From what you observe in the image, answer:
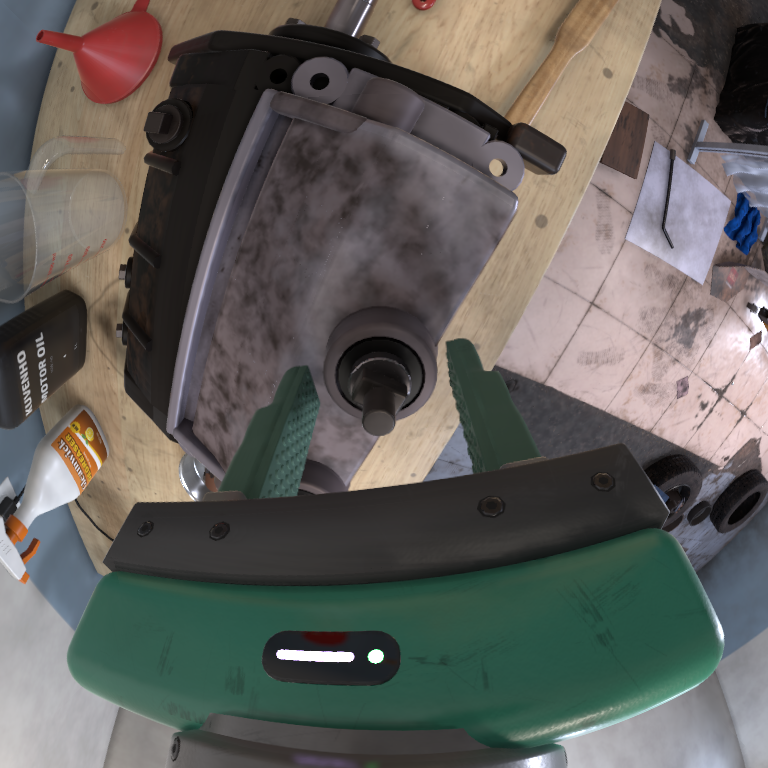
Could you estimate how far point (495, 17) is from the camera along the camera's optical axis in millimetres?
211

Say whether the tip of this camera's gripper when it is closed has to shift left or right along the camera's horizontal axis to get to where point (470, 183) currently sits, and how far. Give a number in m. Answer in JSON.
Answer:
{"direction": "right", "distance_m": 0.035}

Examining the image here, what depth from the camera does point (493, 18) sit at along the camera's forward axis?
212 mm

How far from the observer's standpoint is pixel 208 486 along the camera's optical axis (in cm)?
34.0

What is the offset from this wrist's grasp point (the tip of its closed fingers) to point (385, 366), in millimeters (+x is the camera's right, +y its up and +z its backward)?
(2, 2, 14)

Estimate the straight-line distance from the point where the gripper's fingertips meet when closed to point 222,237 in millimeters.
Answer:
107

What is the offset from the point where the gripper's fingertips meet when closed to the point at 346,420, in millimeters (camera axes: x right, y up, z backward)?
(-17, -23, -29)

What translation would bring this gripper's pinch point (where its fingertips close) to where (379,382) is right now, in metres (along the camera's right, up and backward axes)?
(0.000, -0.004, 0.019)

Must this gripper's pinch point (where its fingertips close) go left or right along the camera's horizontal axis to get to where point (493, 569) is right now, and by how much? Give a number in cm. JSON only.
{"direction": "right", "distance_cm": 1.8}

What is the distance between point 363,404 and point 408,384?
0.072ft

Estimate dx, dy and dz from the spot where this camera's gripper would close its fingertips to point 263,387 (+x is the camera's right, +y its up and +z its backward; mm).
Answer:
(-58, -6, -24)

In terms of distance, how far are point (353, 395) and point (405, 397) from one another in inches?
0.75

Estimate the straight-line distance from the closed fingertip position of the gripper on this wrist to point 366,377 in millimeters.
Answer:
21

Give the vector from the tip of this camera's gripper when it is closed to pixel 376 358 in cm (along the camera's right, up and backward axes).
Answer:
(-0.1, 0.5, 1.5)

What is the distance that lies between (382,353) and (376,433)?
0.107 ft

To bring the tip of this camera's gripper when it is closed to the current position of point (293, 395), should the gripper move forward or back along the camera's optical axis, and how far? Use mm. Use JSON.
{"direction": "back", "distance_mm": 23}

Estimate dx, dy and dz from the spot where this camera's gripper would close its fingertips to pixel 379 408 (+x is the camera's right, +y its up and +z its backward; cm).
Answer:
(0.0, -1.2, 3.2)

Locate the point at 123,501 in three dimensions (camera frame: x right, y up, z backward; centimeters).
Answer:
(-48.9, -22.0, -54.9)

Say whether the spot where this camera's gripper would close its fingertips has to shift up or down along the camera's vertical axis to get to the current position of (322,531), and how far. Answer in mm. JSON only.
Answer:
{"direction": "down", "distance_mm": 30}

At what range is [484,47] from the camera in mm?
231
